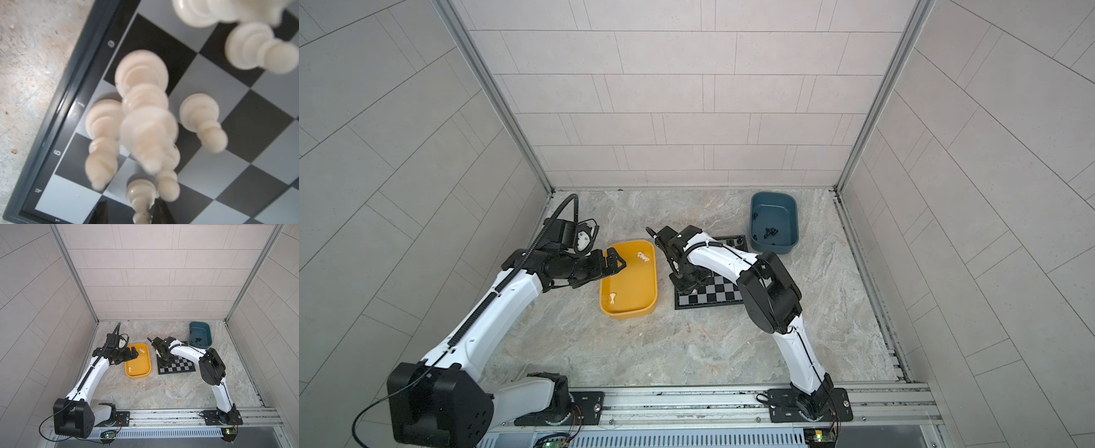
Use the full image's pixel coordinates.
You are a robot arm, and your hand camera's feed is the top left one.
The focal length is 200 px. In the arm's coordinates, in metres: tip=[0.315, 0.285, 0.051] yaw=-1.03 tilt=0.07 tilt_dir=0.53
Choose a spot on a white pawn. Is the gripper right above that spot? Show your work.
White pawn: pixel (142, 212)
Where the gripper would land: (128, 213)
Gap right in the picture: about 0.007 m
Gap up in the picture: about 0.000 m
Picture right, in the arm's axes = (cos(yaw), sin(yaw)) = (cos(-1.03), sin(-1.03)) = (0.515, -0.857)
Picture up, in the arm's axes = (-sin(yaw), cos(yaw)) = (0.857, 0.515)
Move = gap right * picture right + gap up * picture up = 0.007 * (0.515, -0.857) + 0.000 * (0.857, 0.515) = (0.004, -0.006) m
Goal = tip + move = (0.315, 0.285) + (0.004, -0.006) = (0.319, 0.279) m
Length of the move = sqrt(0.004^2 + (-0.006)^2) = 0.007 m
Lined up (within 0.02 m)? 0.007 < 0.02, so yes
